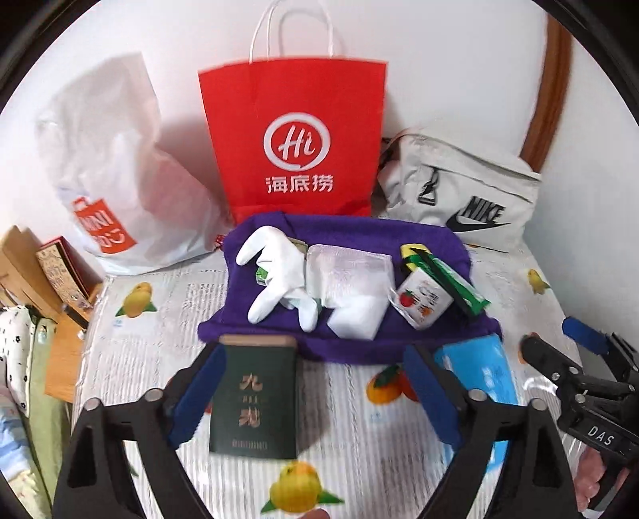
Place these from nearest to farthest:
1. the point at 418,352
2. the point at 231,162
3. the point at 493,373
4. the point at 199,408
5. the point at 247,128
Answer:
the point at 199,408 → the point at 418,352 → the point at 493,373 → the point at 247,128 → the point at 231,162

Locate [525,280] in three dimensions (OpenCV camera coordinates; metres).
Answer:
(0.415, 0.005, 0.353)

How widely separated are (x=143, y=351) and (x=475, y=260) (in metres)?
0.552

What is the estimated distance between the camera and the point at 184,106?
294 mm

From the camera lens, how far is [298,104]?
0.783 ft

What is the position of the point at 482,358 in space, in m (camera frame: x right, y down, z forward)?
(0.181, 0.088, 0.211)

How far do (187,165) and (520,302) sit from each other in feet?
2.153

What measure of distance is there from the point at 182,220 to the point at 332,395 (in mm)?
296

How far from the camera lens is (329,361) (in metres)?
0.270

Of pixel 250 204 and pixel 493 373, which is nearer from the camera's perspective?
pixel 493 373

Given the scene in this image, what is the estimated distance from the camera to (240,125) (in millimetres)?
255

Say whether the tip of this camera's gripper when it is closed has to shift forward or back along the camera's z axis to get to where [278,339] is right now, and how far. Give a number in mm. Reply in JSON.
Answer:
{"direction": "forward", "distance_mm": 96}

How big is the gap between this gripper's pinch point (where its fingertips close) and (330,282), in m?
0.153

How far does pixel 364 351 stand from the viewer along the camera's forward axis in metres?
0.251

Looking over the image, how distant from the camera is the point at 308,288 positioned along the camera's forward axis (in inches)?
11.02

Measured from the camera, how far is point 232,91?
216mm

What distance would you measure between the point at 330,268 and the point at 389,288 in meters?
0.074

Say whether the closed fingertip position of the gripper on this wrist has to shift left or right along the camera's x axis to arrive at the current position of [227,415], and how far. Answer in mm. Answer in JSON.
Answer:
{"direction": "left", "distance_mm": 77}

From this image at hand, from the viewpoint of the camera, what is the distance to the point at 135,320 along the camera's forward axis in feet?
0.960

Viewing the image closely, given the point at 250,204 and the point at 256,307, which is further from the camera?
the point at 250,204

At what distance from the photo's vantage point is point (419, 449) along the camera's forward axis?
207mm

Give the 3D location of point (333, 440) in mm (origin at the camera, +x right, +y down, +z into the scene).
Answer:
(19, 174, 220)

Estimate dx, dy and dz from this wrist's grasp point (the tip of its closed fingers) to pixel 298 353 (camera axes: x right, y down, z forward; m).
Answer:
(-0.018, 0.047, 0.127)

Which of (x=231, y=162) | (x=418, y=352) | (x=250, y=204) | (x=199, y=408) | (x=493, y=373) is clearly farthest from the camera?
(x=250, y=204)

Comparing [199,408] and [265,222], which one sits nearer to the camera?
[199,408]

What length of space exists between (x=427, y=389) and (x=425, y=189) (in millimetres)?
350

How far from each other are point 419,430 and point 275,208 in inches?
14.33
